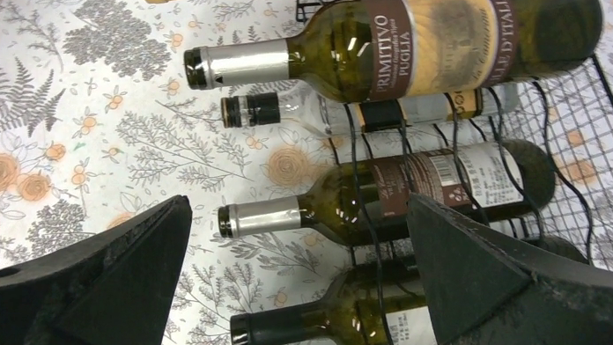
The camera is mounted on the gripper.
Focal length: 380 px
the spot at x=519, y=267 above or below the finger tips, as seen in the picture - below
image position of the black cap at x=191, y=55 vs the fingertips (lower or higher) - higher
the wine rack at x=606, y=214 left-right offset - right 327 mm
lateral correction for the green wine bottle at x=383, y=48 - right 53 mm
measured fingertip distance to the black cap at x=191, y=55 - 149 mm
